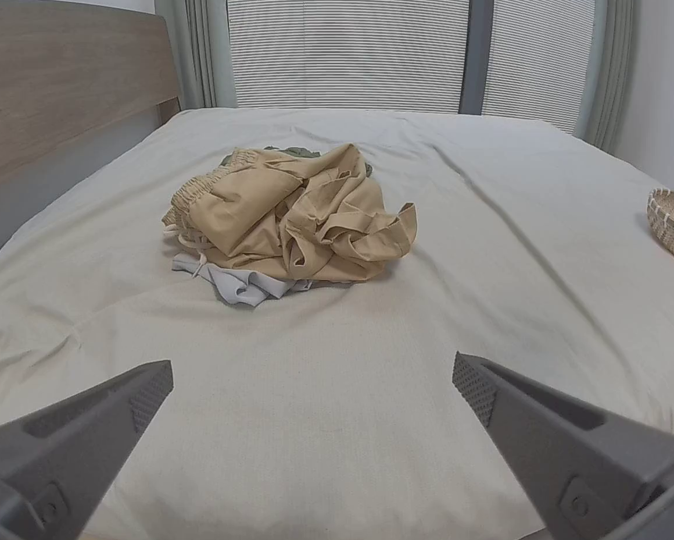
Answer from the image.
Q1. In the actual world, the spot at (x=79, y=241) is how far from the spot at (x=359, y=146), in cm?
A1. 69.3 cm.

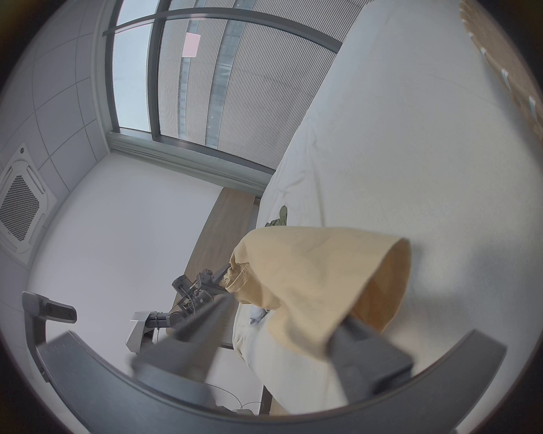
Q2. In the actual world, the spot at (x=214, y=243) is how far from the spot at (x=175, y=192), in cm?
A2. 80.9 cm.

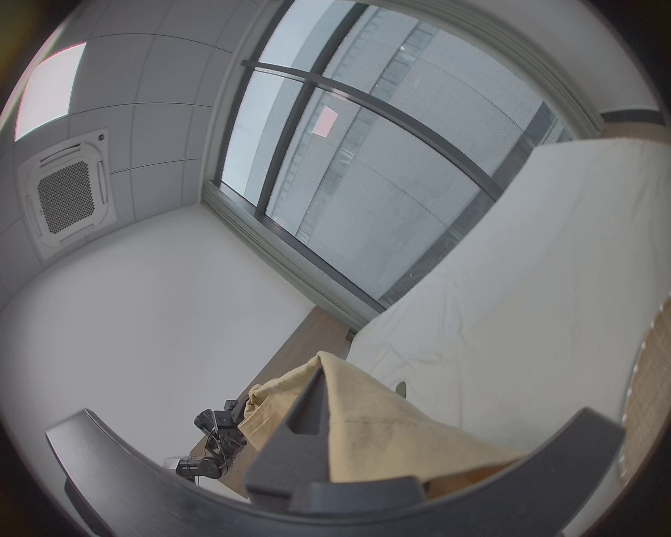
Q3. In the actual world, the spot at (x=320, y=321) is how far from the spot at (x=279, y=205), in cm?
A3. 126.9 cm.

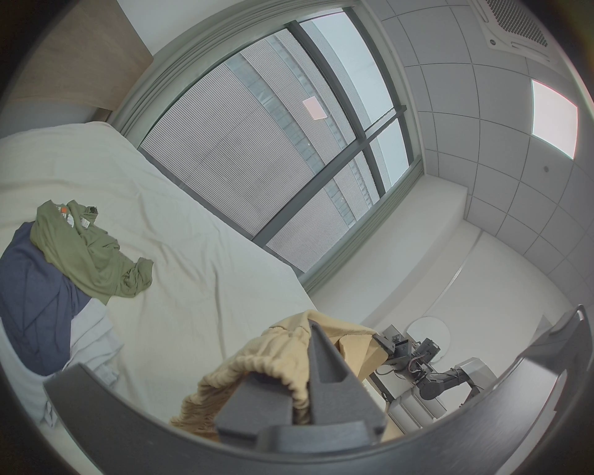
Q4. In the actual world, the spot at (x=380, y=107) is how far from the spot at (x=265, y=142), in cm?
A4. 159.1 cm.

